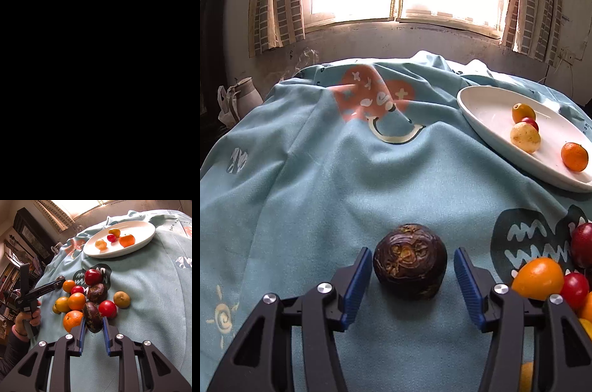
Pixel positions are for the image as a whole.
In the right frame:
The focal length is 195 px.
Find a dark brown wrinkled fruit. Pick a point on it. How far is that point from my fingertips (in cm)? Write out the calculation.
Where the fingertips would meet: at (412, 251), depth ≈ 13.1 cm
Dark brown wrinkled fruit: at (409, 269), depth ≈ 10.0 cm
Ahead = object depth - fingertip depth = 10.0 - 13.1 = -3.1 cm
Right of the fingertips ≈ -0.1 cm
Down from the fingertips ≈ 0.2 cm
Total distance = √(ahead² + right² + down²) = √((-3.1)² + (-0.1)² + 0.2²) = 3.1 cm
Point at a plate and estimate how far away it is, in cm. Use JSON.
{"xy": [476, 105], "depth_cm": 25.8}
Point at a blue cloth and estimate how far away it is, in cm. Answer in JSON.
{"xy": [301, 190], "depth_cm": 13.5}
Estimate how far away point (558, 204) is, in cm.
14.0
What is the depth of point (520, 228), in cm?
14.2
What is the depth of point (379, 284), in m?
0.11
